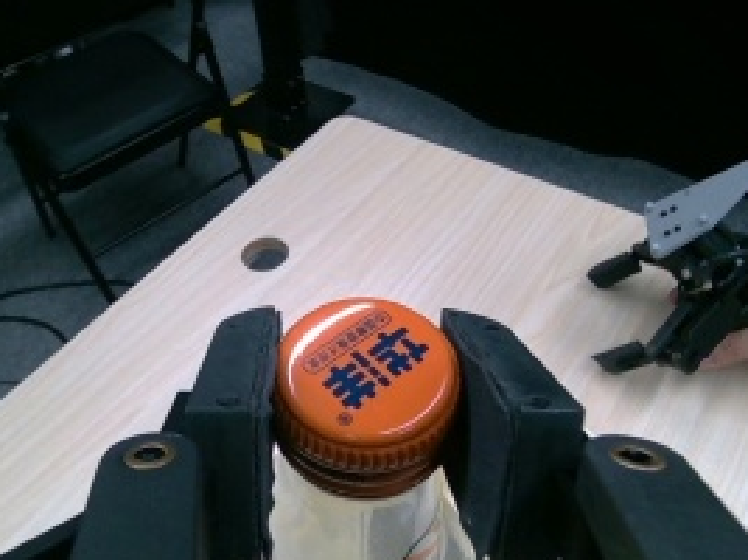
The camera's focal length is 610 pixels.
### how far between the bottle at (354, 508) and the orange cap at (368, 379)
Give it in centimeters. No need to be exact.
2 centimeters

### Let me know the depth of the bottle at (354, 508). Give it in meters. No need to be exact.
0.09 meters

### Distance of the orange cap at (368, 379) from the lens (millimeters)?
89 millimeters

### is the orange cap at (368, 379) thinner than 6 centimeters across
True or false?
True

